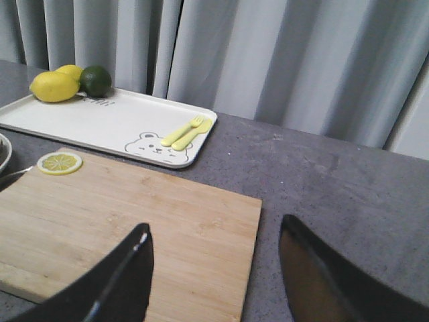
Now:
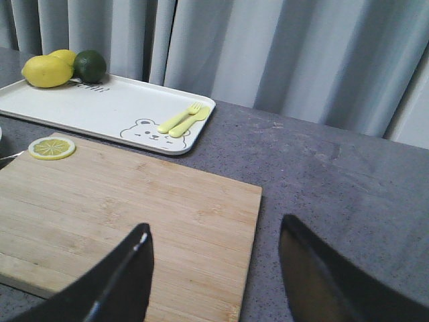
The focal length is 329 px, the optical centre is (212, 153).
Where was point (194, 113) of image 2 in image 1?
[196, 126]
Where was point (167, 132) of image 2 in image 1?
[170, 145]
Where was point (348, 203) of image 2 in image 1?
[346, 215]
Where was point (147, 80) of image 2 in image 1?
[150, 93]
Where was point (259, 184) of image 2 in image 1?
[259, 197]
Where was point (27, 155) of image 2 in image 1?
[36, 170]
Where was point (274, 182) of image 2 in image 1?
[274, 194]
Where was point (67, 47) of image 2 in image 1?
[73, 63]
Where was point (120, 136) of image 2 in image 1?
[125, 150]
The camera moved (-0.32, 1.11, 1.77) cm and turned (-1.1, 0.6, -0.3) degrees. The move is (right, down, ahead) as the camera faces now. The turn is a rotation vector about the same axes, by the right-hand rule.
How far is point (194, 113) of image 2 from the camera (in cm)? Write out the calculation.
Match in image 1: (196, 126)
Lens distortion: small
With the camera's turn undone = (196, 126) rotated by (1.1, -0.6, 0.3) degrees = (193, 120)
Shift in y = 120 - 113 = 7 px, too small to triangulate
Depth ~ 67.5 cm
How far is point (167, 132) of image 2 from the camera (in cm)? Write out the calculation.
Match in image 1: (170, 145)
Lens distortion: small
With the camera's turn undone = (170, 145) rotated by (1.1, -0.6, 0.3) degrees = (167, 138)
Shift in y = 138 - 132 = 6 px, too small to triangulate
Depth ~ 59.3 cm
